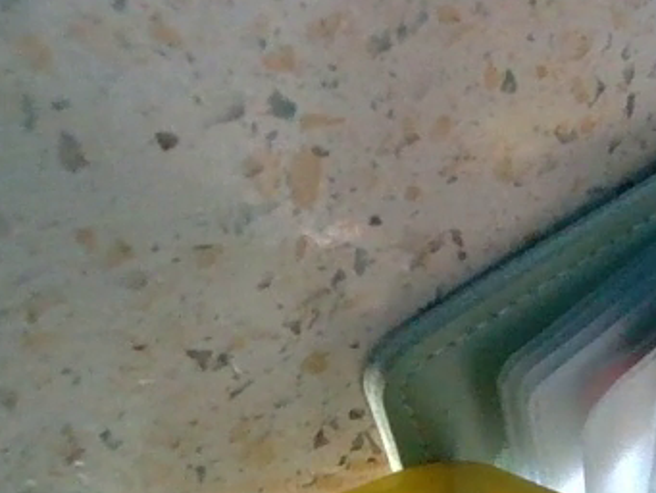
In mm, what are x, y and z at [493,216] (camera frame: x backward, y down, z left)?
(-82, -3, -19)

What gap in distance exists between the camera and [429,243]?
0.260ft

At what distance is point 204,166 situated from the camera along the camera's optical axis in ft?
0.21

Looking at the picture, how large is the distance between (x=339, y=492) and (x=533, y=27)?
0.182 ft

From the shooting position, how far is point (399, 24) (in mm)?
67

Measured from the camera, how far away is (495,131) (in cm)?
7.8

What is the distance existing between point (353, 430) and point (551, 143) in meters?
0.04

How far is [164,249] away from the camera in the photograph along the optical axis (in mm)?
65

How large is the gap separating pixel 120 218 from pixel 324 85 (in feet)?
0.07

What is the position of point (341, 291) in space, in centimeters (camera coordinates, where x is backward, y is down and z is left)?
(-7.6, 0.4, -0.1)

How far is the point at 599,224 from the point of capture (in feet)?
0.29

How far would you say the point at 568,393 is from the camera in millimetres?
86

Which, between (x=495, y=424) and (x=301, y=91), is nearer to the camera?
(x=301, y=91)

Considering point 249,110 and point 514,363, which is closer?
point 249,110

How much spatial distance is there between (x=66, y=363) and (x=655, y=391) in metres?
0.07

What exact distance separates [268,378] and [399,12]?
37mm

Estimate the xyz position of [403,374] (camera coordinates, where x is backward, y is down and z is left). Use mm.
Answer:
(-80, 14, -8)

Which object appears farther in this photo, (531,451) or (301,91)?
(531,451)

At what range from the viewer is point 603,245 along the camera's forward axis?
87 millimetres

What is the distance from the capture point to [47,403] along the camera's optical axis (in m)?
0.07

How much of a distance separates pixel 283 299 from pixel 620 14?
0.05 meters
